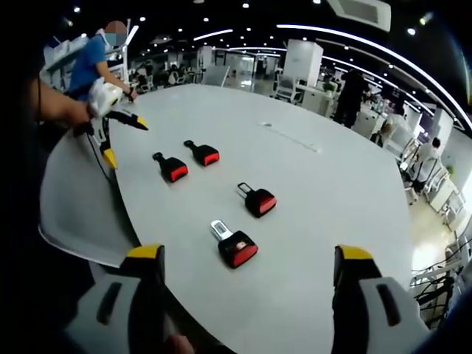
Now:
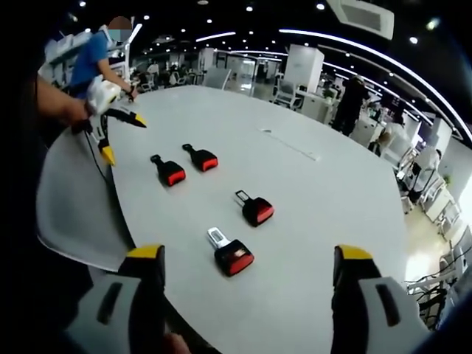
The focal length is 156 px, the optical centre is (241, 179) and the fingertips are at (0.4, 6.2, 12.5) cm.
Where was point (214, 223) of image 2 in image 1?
[217, 215]
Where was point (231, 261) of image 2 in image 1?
[235, 253]
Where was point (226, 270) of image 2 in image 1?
[230, 262]
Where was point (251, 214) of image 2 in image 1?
[253, 205]
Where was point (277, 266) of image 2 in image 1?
[281, 257]
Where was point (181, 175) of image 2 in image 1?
[183, 171]
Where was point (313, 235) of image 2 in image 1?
[315, 226]
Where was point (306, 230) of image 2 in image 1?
[309, 221]
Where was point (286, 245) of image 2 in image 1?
[289, 236]
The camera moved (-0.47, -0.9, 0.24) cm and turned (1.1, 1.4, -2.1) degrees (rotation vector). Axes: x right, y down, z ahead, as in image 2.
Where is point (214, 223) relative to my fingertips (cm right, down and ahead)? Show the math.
In image 1: (217, 215)
Lens distortion: small
With the camera's turn undone = (217, 215) rotated by (-1.1, -1.4, 2.1) degrees = (212, 217)
Disparity in y = 217 - 223 = -6 px, too small to triangulate
Estimated depth ~ 28.5 cm
Right of the camera ~ -5.0 cm
Down from the camera ~ 8.3 cm
From the fingertips = (right, down, depth) - fingertips = (-5.0, 8.3, 28.5) - (0.4, 6.2, 12.5) = (-5.4, 2.1, 16.0) cm
Would closing now pinch that exact spot? no
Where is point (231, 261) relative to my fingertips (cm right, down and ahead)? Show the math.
In image 1: (235, 253)
Lens distortion: small
With the camera's turn undone = (235, 253) rotated by (-1.1, -1.4, 2.1) degrees = (228, 256)
Disparity in y = 256 - 261 = -5 px, too small to triangulate
Estimated depth ~ 20.8 cm
Right of the camera ~ -1.4 cm
Down from the camera ~ 12.3 cm
From the fingertips = (right, down, depth) - fingertips = (-1.4, 12.3, 20.8) - (0.4, 6.2, 12.5) = (-1.8, 6.1, 8.3) cm
Would closing now pinch that exact spot? no
